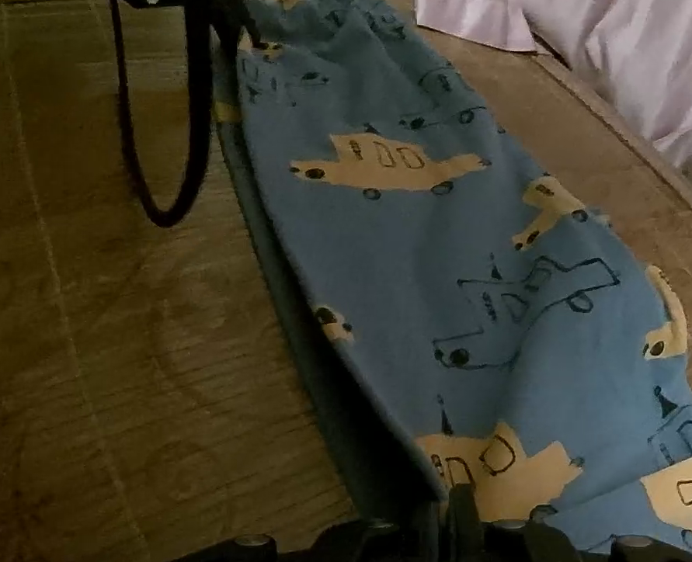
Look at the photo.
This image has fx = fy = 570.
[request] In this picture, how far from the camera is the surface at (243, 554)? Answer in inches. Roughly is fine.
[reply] 3
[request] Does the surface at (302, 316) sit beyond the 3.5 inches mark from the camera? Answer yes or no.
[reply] yes
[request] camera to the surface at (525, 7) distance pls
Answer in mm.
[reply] 546
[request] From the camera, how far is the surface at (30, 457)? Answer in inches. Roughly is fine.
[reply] 5
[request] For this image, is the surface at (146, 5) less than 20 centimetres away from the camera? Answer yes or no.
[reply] no
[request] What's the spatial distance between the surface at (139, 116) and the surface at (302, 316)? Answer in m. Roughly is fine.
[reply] 0.13
